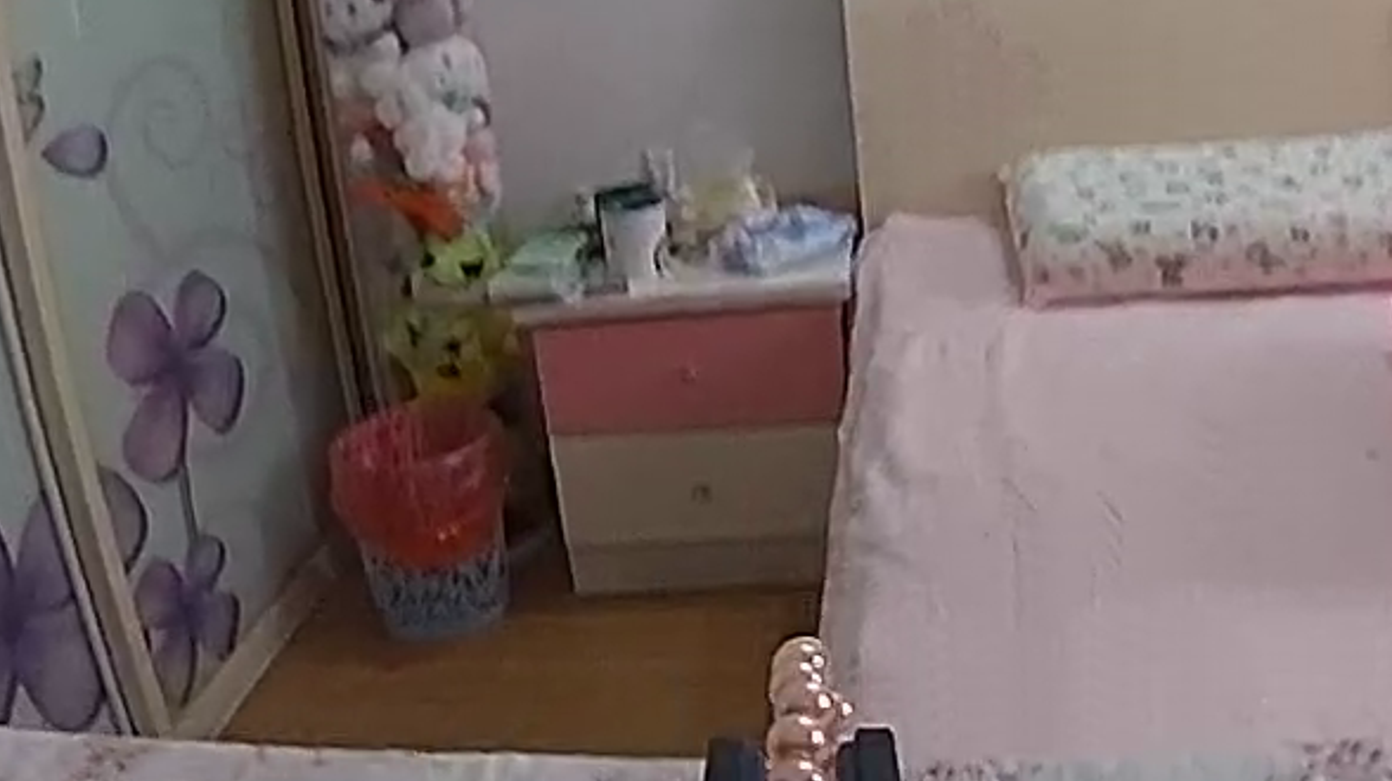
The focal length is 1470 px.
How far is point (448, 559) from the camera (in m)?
2.02
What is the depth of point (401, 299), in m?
2.21
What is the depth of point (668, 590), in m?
2.13
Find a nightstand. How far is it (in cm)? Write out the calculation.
Position in the image: (690, 398)
Opposite edges: (679, 280), (714, 586)
Size in the image = sqrt((714 - 679)^2 + (586 - 280)^2) = 308 px
Actual size: about 44.9 cm
Distance from the camera = focal length * actual size / size in the image = 1470 * 44.9 / 308 = 214.3 cm
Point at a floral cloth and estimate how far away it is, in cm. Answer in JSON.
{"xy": [1244, 216], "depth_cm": 174.9}
